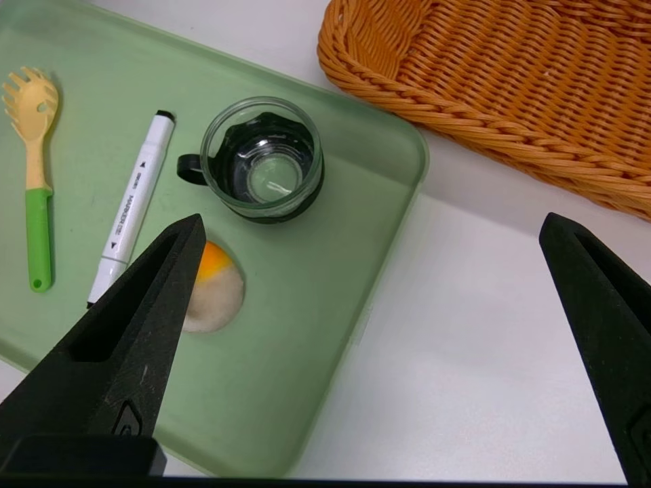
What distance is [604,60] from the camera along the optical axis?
313 millimetres

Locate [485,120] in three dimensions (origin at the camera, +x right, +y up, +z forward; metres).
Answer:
(0.084, 0.064, 0.229)

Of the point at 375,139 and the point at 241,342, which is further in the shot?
the point at 375,139

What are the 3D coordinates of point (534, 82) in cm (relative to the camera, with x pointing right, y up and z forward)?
(15.1, 11.6, 31.3)

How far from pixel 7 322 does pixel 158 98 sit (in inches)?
7.87

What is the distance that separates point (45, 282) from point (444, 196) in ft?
0.949

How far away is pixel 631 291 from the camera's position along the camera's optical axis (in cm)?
8.7

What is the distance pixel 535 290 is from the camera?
0.292 m

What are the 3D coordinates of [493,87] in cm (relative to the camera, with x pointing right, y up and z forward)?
(12.2, 11.4, 31.6)

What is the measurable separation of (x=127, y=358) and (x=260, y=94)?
0.995ft

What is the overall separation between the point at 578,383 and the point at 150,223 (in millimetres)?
313

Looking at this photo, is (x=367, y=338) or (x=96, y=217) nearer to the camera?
(x=367, y=338)

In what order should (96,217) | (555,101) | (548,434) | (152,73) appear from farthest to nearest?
(152,73) > (96,217) > (555,101) > (548,434)

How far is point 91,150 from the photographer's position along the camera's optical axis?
0.344 m

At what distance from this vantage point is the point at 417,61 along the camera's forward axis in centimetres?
32.3

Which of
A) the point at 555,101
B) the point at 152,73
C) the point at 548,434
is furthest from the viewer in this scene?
the point at 152,73

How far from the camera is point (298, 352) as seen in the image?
0.294 metres

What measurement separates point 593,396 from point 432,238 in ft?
0.467

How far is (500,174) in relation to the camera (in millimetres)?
313

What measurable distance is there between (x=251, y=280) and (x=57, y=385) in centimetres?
24.0

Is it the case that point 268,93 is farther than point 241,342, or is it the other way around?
point 268,93

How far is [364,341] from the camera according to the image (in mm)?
293

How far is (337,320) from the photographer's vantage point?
0.297 metres
